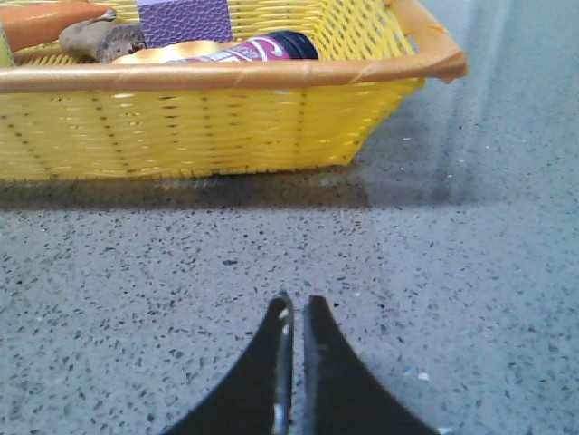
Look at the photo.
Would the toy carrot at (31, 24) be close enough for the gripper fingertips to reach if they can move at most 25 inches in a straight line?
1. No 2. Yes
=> 2.
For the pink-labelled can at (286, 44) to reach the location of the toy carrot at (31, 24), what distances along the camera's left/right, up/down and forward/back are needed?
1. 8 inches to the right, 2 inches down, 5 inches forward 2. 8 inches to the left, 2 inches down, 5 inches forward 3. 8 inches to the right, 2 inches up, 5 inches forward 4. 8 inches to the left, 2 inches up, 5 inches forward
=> 4.
